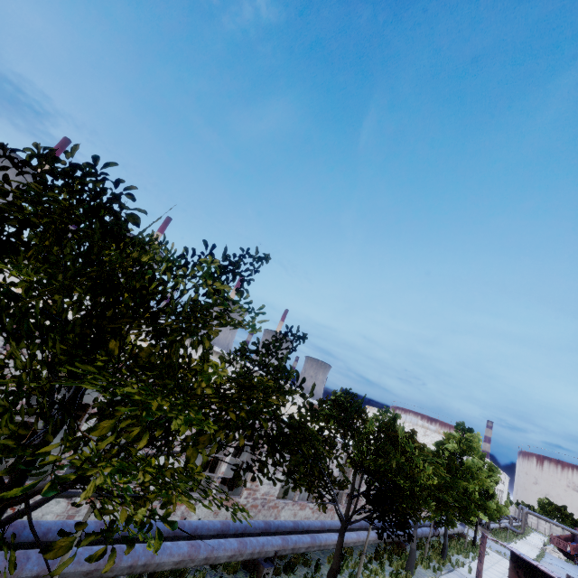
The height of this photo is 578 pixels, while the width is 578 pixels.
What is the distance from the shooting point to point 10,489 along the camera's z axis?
418cm

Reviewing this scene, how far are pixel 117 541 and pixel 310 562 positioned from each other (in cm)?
907

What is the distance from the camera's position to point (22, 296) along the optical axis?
2895mm

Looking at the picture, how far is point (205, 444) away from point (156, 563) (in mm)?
7184

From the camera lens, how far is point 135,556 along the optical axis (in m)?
7.22

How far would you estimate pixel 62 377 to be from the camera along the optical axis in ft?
9.70

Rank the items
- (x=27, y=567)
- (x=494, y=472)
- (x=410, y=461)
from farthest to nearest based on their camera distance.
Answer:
(x=494, y=472)
(x=410, y=461)
(x=27, y=567)

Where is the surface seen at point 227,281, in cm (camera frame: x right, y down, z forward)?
(-108, -13, 505)

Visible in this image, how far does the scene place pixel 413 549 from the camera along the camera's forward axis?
17.1 meters

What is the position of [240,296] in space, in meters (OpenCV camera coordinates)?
(-0.92, 0.15, 5.48)

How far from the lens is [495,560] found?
2916 cm

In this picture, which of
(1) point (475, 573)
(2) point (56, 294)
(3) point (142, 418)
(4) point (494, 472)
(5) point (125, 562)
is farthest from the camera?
(4) point (494, 472)

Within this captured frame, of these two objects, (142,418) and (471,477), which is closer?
(142,418)

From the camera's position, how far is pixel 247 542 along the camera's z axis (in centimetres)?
991

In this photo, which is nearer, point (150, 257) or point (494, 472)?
point (150, 257)

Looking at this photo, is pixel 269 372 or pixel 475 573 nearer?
pixel 269 372

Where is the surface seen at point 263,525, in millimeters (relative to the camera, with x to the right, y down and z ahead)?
(-1046, 9602, 11750)

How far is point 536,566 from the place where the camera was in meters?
17.1

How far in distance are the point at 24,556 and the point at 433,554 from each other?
26.3 m

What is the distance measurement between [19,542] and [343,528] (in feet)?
33.1

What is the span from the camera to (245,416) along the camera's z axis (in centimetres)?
380

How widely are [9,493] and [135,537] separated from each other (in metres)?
7.97

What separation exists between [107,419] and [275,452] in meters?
2.47
